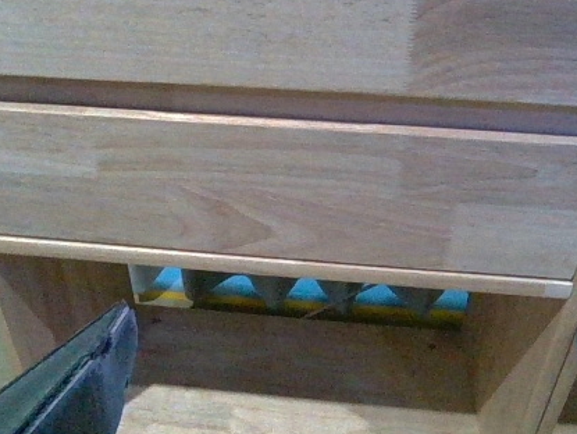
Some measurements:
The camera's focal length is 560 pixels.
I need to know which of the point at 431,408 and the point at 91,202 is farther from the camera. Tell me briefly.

The point at 431,408 is the more distant one.

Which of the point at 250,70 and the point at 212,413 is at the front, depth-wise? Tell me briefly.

The point at 250,70 is the nearer one.

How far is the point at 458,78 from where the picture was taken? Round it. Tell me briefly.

Estimated at 39 centimetres.

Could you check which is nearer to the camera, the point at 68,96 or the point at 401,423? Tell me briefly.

The point at 68,96.

